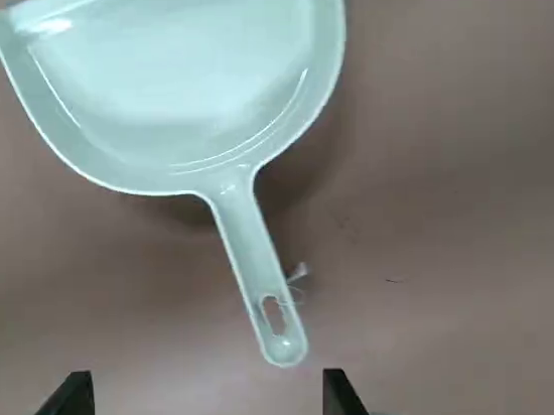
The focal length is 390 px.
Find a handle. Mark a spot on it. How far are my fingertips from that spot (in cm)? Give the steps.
Where the fingertips would meet: at (211, 373), depth ≈ 15.6 cm
Handle: at (233, 201), depth ≈ 25.0 cm
Ahead = object depth - fingertip depth = 25.0 - 15.6 = 9.4 cm
Right of the fingertips ≈ 0.9 cm
Down from the fingertips ≈ -7.7 cm
Distance = sqrt(ahead^2 + right^2 + down^2) = sqrt(9.4^2 + 0.9^2 + (-7.7)^2) = 12.2 cm
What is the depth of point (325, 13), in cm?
26.7
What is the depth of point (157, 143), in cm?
30.1
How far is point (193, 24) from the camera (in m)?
0.284
